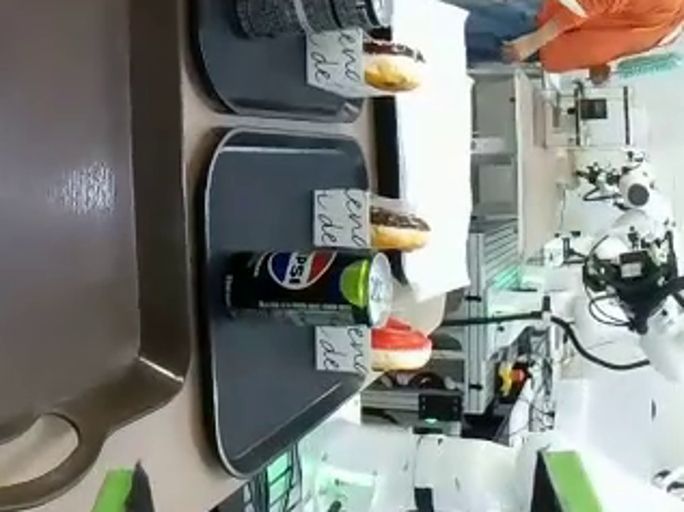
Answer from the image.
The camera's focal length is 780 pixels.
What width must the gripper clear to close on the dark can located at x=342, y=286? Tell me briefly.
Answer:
The real width of the dark can located at x=342, y=286 is roughly 5.0 cm.
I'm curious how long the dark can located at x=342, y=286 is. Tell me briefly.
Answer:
Judging from the image, the dark can located at x=342, y=286 is about 11.7 cm long.
